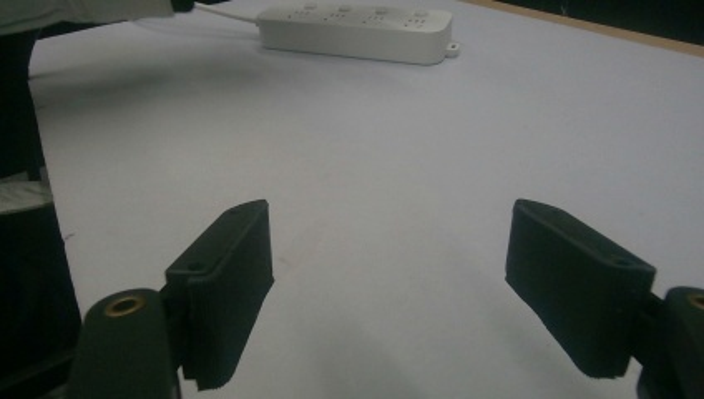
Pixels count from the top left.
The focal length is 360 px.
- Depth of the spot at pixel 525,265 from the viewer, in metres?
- Approx. 0.095 meters
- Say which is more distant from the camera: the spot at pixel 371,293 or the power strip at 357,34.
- The power strip at 357,34
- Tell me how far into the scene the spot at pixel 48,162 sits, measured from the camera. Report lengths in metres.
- Approx. 0.251 meters
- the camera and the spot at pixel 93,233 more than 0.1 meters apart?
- Yes
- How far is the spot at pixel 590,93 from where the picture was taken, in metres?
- Approx. 0.293 meters
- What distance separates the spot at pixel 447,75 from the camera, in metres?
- Approx. 0.328 meters
